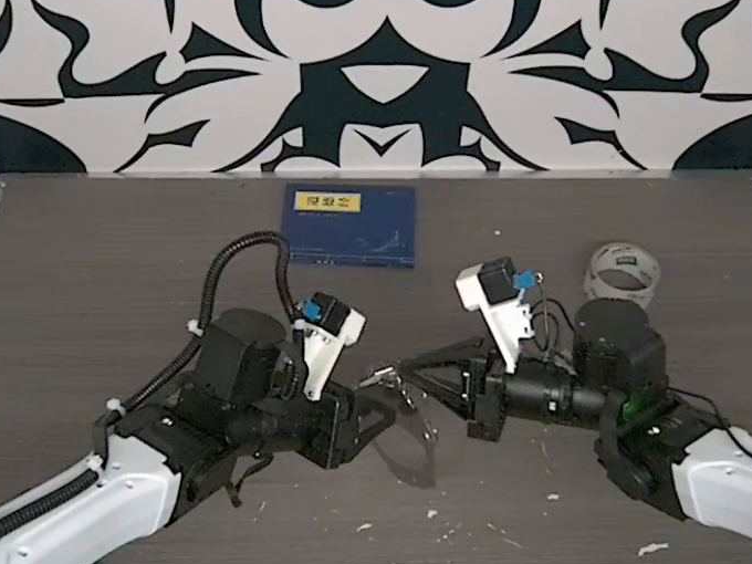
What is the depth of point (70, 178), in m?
1.230
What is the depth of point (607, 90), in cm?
117.5
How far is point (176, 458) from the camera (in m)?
0.601
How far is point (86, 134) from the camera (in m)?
1.214
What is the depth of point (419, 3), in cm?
106.3
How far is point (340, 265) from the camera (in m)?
1.127
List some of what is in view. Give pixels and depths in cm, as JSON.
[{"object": "clear tape roll", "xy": [612, 271], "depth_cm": 112.2}]
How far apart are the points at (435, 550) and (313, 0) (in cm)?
66.9
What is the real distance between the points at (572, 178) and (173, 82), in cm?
58.9
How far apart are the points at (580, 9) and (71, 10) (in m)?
0.650
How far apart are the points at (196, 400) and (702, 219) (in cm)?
85.8
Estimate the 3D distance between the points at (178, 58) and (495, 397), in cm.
67.0
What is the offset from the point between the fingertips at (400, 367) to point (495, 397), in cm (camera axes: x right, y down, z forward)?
7.4, 1.5, -7.8
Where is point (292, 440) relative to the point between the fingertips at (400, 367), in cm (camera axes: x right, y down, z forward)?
-9.7, 5.8, -4.3
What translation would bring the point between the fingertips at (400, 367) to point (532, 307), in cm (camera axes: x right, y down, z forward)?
11.0, -5.8, -5.4
